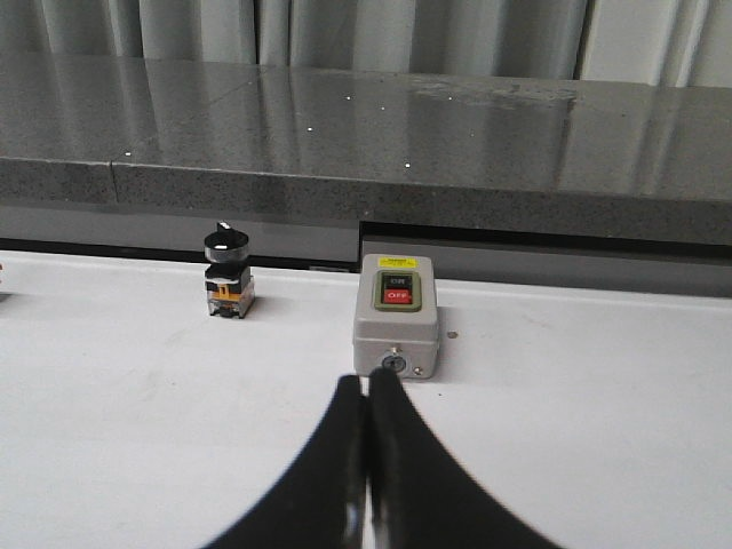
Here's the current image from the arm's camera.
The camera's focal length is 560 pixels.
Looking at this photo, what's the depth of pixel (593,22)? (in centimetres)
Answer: ~99.0 cm
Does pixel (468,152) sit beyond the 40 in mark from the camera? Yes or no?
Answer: no
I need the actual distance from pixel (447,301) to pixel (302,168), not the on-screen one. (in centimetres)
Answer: ~17.6 cm
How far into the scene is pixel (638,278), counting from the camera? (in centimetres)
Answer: ~52.0 cm
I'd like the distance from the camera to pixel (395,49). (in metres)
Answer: ~1.061 m
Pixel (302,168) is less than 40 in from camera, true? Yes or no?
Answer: yes
